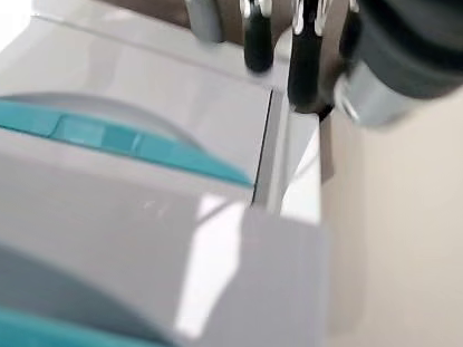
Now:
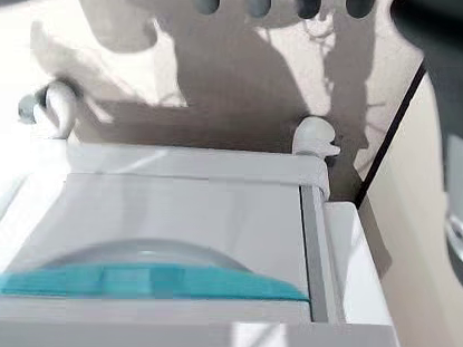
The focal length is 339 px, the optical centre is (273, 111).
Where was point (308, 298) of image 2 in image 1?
[253, 185]
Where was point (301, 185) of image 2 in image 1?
[273, 91]
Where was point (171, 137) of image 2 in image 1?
[150, 8]
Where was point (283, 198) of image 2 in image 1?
[252, 97]
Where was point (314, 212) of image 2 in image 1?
[278, 118]
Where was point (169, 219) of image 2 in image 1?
[134, 86]
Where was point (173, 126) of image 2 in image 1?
out of view
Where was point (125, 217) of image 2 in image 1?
[90, 73]
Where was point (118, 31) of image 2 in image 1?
out of view
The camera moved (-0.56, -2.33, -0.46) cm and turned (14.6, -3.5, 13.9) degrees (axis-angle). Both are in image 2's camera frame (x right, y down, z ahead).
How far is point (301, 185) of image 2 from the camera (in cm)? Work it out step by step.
Match in image 1: (273, 91)
Lens distortion: small
Corrected for the turn = (273, 91) rotated by (-14.6, 3.5, -13.9) degrees = (300, 176)
Disparity in y = 176 - 185 = -9 px, too small to triangulate
Estimated depth ≈ 62.7 cm
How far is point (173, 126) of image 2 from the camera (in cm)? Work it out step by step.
Match in image 1: out of view, so can't triangulate
Estimated depth ≈ 78.8 cm
